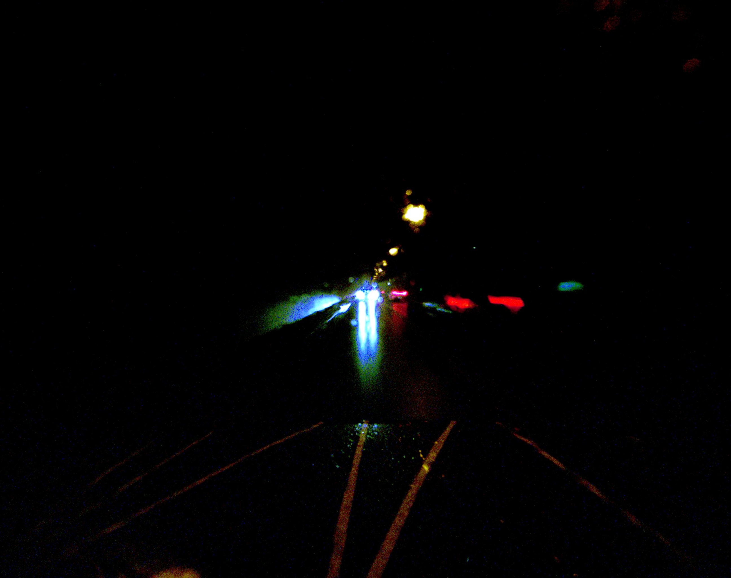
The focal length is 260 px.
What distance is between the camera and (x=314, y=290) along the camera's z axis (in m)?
16.4

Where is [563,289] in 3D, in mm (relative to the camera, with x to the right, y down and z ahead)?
(7020, -67, 9147)

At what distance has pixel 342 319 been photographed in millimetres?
14472

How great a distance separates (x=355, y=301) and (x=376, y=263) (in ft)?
19.9

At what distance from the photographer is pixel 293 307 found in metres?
11.5

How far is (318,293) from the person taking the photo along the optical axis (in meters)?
17.7

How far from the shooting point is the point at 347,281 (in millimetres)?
41901

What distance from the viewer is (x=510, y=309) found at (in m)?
6.21

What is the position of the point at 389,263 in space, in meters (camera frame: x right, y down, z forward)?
(3.15, -4.03, 36.34)

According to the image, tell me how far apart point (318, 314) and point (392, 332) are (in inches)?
287

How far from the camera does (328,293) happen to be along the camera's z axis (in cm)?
2198

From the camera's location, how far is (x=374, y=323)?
1208 centimetres

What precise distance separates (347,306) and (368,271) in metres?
27.8

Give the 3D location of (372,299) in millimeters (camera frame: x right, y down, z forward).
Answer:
(850, 1141, 37664)

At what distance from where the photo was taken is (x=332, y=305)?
22.9 metres
